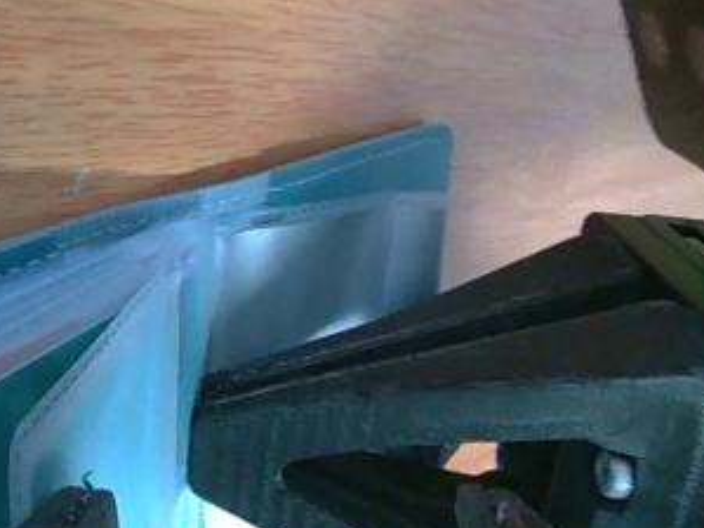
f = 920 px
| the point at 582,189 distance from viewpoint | 278 mm |
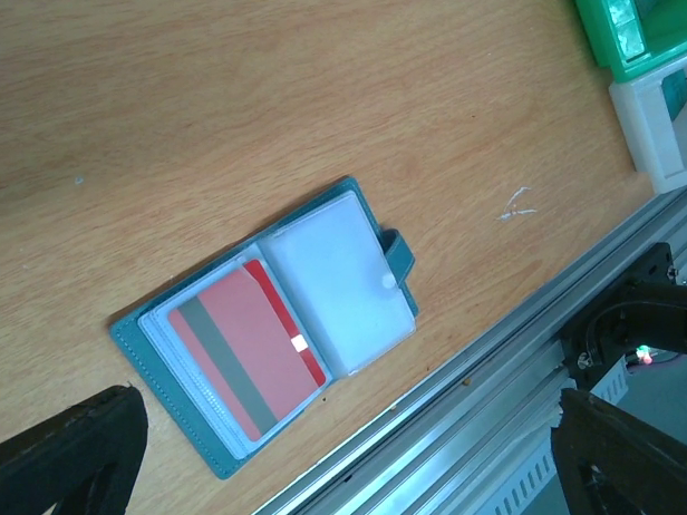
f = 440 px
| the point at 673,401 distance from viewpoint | 504 mm |
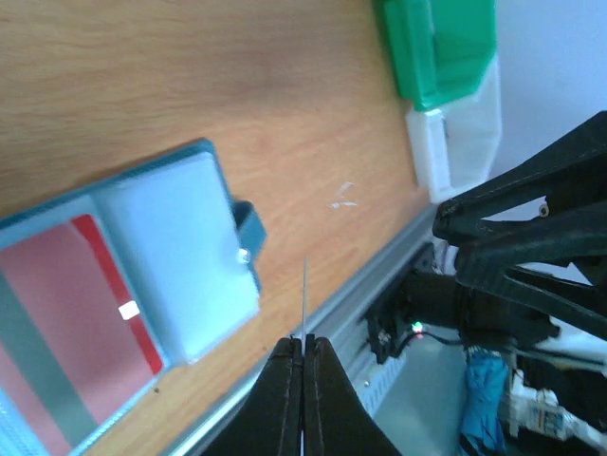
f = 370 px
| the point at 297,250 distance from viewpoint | 286 mm |
